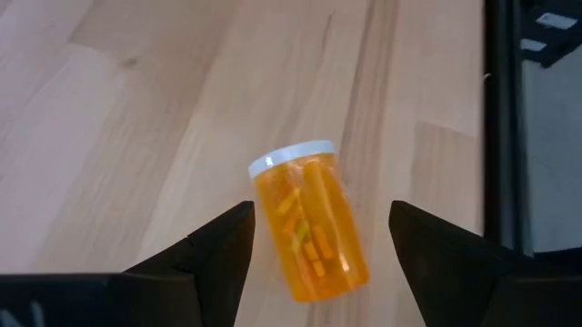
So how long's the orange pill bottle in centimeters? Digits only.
6.8
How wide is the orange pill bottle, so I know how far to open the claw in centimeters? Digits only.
3.7
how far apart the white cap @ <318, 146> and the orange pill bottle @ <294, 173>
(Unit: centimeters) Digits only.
1.6
